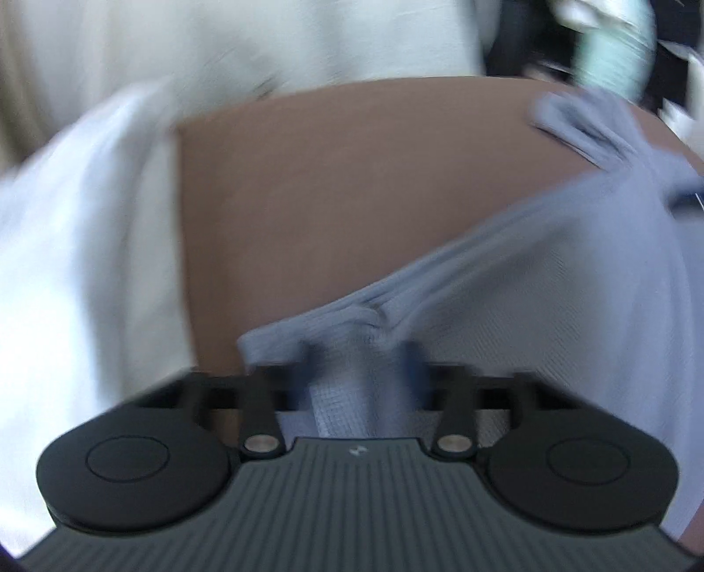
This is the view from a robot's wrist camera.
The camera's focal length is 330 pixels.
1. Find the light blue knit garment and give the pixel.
(528, 273)
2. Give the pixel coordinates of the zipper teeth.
no zipper teeth in this image
